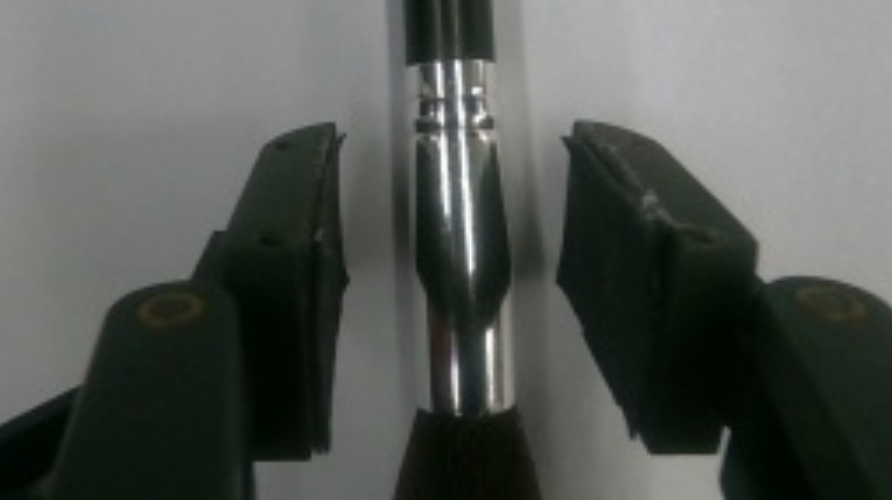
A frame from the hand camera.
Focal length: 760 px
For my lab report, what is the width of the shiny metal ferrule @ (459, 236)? 11 mm, roughly.
